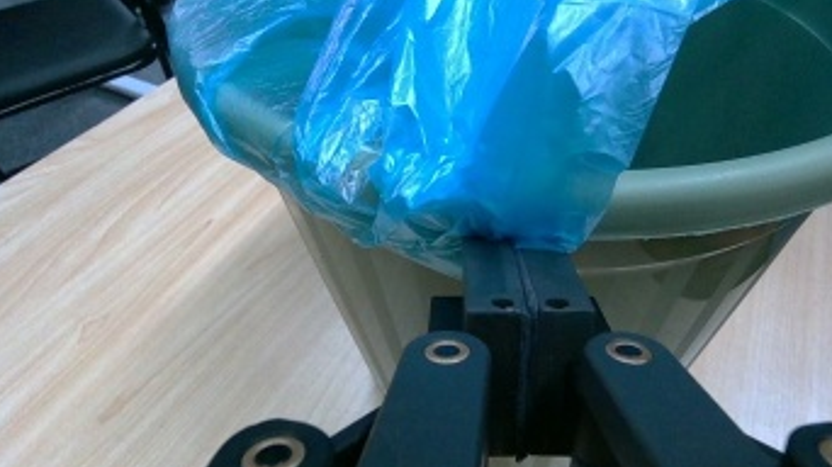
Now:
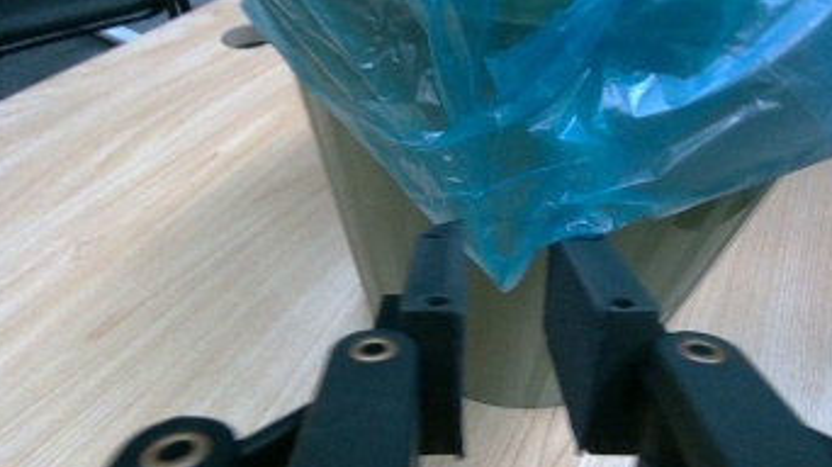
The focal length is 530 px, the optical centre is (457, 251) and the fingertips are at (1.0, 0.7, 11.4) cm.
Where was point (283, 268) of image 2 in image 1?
[280, 335]
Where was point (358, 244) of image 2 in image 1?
[345, 311]
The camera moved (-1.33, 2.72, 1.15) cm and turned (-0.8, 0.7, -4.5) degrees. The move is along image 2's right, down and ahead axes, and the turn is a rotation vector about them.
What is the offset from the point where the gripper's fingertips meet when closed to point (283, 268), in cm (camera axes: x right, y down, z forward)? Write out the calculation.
Same point in image 1: (280, 335)
Lens distortion: small
With the camera's turn undone = (280, 335) rotated by (0.8, -0.7, 4.5) degrees = (267, 313)
Shift in y = 313 − 268 = 45 px
Pixels from centre = 313 − 251 = 62 px
Depth = (focal length × move down − pixels from centre × move ahead) / shift = (530 × 2.72 − 62 × 1.15) / 45 = (1441.6 − 71.3) / 45 = 1370.3 / 45 = 30.5 cm
Right of the camera = (x − centre x) × depth / focal length = (283 − 457) × 30.5 / 530 = -10.0 cm
Down from the camera = (y − centre y) × depth / focal length = (268 − 251) × 30.5 / 530 = 1.0 cm
From the fingertips = (right, down, depth) − fingertips = (-10.0, 1.0, 30.5) − (1.0, 0.7, 11.4) = (-11.0, 0.3, 19.1) cm
Is that point where the fingertips would close? no
